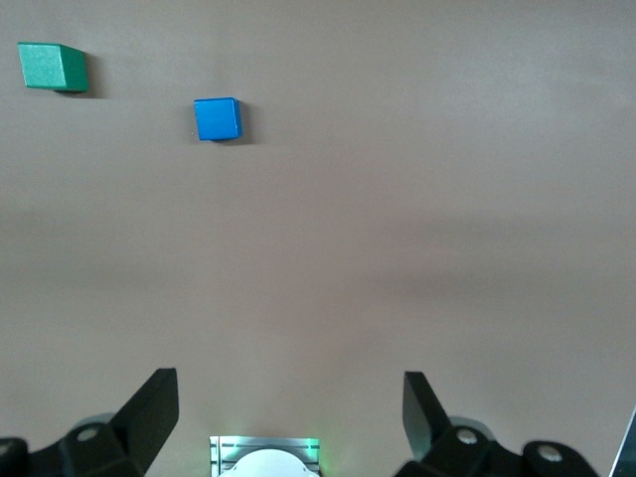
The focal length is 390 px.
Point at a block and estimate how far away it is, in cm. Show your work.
Location: (52, 65)
Endpoints: (51, 88), (54, 43)
Span in pixels = √((54 − 51)² + (88 − 43)²) = 45 px
Physical span ≈ 5.1 cm
Distance = focal length × physical span / span in pixels = 390 × 5.1 / 45 = 44.2 cm
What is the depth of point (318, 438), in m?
0.687
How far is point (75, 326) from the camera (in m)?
0.606
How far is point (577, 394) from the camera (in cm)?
68.2
